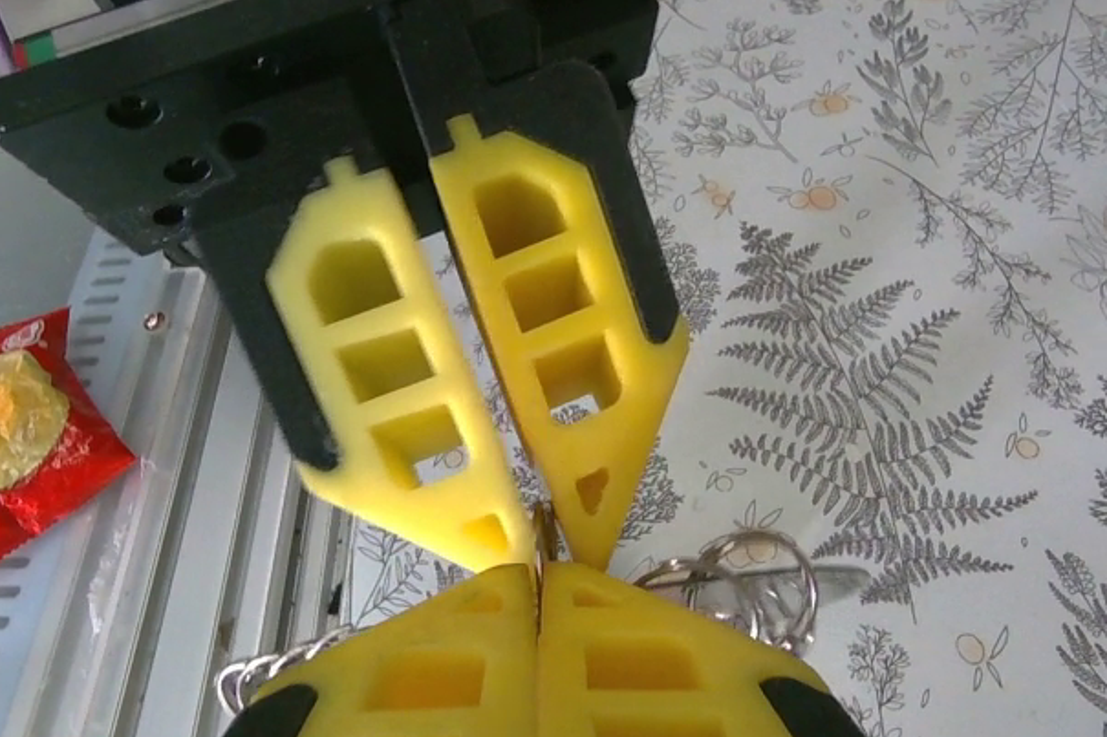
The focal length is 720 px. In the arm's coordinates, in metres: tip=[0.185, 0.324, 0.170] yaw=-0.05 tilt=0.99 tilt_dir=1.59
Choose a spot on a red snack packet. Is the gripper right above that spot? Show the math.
Red snack packet: pixel (10, 439)
Spot straight below the gripper: (585, 694)
Offset right in the picture ≈ -0.212 m
Offset up in the picture ≈ 0.088 m
Picture right, in the arm's axes = (cos(yaw), sin(yaw)) = (cos(-0.05), sin(-0.05)) = (0.999, -0.050)
Picture up, in the arm's axes = (-sin(yaw), cos(yaw)) = (0.050, 0.999)
Move = offset right × picture right + offset up × picture up = -0.212 × (0.999, -0.050) + 0.088 × (0.050, 0.999) = (-0.207, 0.099) m
Target = tip + move = (0.185, 0.324) + (-0.207, 0.099) = (-0.022, 0.423) m
Distance to move = √((-0.207)² + 0.099²) = 0.229 m
Lined up (within 0.02 m)? 0.229 ≥ 0.02, so no
